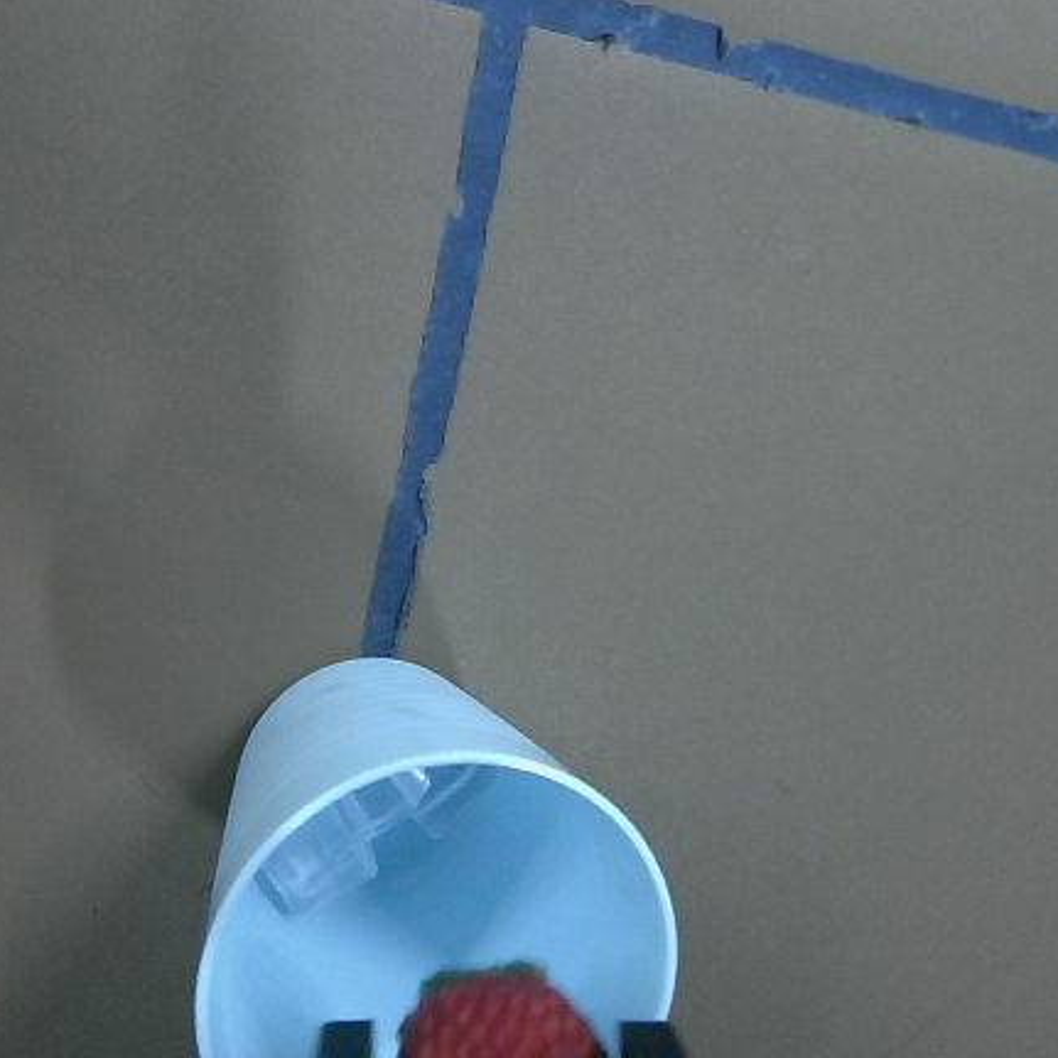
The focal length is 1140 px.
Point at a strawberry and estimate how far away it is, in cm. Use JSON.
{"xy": [499, 1010], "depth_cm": 15.3}
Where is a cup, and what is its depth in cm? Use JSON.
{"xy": [575, 875], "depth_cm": 21.3}
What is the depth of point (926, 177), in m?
0.263
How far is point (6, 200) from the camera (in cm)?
22.6
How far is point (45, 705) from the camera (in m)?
0.242
